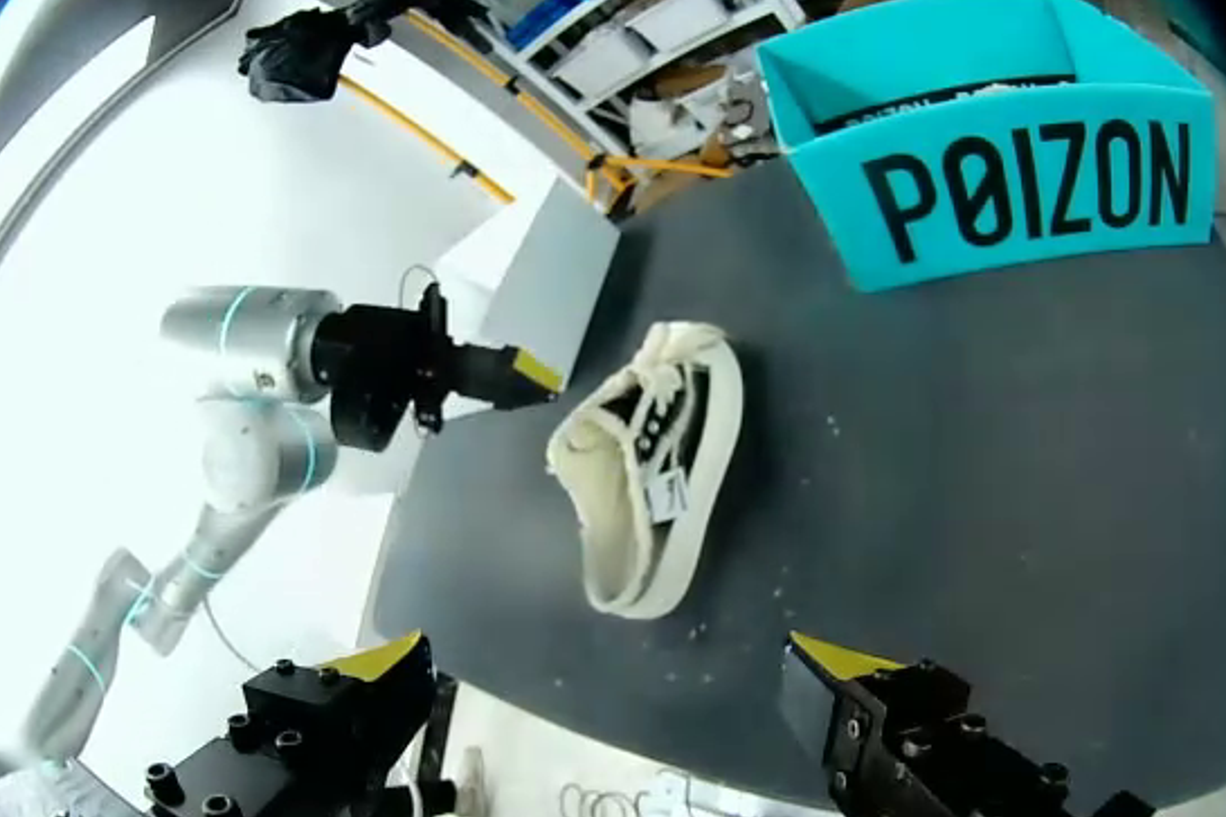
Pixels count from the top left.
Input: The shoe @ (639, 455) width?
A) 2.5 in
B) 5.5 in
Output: B) 5.5 in
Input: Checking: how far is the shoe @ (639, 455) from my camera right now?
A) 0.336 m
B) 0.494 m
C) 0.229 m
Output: A) 0.336 m
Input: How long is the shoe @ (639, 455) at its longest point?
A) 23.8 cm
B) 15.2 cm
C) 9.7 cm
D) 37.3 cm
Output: A) 23.8 cm
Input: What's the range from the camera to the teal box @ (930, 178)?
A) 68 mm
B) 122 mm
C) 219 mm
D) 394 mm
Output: C) 219 mm
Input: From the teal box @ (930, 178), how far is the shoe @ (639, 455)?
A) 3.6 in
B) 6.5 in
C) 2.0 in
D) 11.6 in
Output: D) 11.6 in
